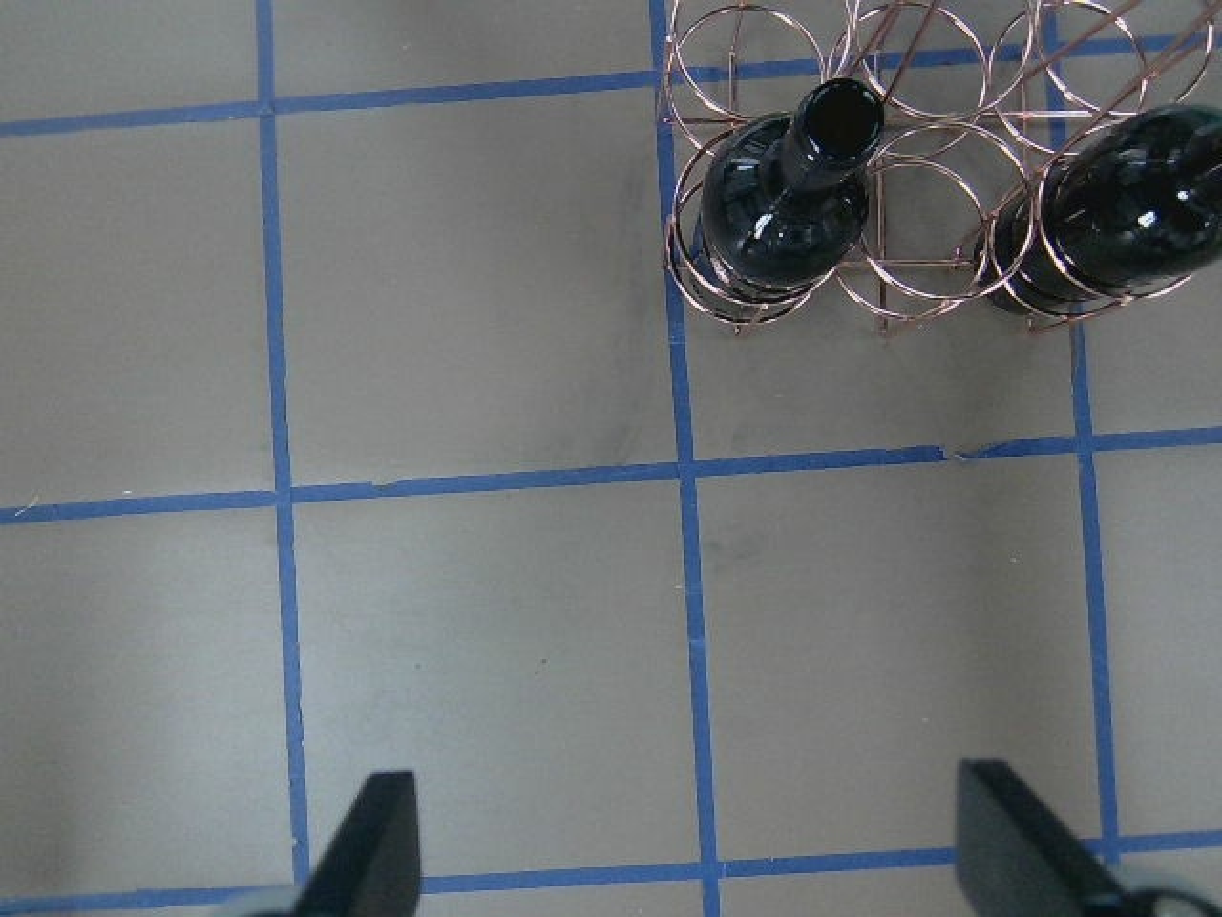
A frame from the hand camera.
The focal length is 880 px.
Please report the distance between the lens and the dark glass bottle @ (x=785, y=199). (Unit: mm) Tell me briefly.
342 mm, roughly.

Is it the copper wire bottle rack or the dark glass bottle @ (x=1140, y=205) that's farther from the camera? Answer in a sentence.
The copper wire bottle rack is the farther one.

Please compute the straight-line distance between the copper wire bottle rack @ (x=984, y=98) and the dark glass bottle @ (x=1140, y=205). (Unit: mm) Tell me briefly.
Around 200 mm.

